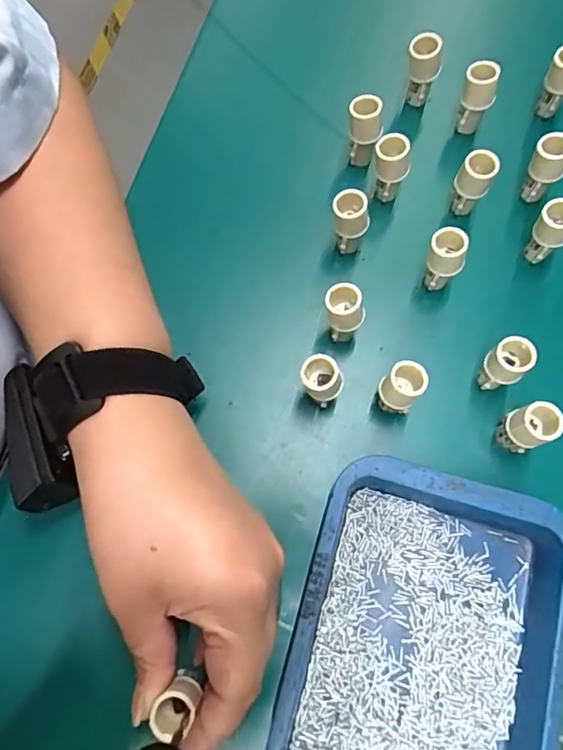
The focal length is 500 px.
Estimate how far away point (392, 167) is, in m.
0.290
